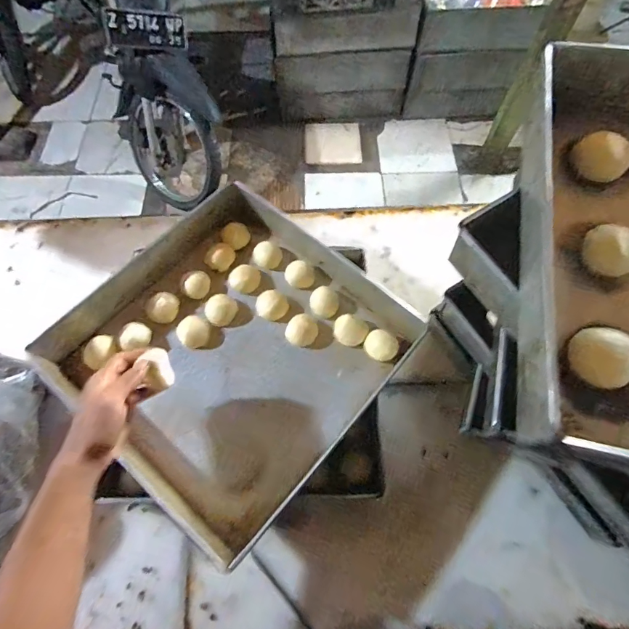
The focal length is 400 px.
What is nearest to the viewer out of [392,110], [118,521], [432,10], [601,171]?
[601,171]

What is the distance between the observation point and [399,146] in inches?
83.96

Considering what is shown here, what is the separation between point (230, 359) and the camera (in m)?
0.637

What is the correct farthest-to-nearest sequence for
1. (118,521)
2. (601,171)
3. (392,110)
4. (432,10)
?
(392,110)
(432,10)
(118,521)
(601,171)

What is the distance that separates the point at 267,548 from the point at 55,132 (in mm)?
2466

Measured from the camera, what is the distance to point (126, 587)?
0.574 metres

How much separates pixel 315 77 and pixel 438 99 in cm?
64.4

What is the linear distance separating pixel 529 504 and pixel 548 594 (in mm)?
122

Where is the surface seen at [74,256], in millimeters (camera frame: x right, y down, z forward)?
(-458, -110, 773)

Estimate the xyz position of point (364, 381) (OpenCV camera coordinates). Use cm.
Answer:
(7.7, 10.4, 62.4)

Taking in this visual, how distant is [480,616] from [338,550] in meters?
0.211

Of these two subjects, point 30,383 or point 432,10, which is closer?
point 30,383

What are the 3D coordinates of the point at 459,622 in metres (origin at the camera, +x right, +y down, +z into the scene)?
(0.201, 0.427, 0.561)

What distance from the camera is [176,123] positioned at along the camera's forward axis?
1.737 metres

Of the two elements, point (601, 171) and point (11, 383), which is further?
point (11, 383)

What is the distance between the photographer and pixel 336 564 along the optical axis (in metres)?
0.593

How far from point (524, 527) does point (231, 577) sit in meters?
0.445

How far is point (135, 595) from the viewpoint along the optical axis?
57.0cm

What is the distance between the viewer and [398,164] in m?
2.093

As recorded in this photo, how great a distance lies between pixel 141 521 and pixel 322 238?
0.582 meters

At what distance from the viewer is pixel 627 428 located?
13.62 inches

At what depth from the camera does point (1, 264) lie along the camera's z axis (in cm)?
78.0

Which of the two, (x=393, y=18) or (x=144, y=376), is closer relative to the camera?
(x=144, y=376)
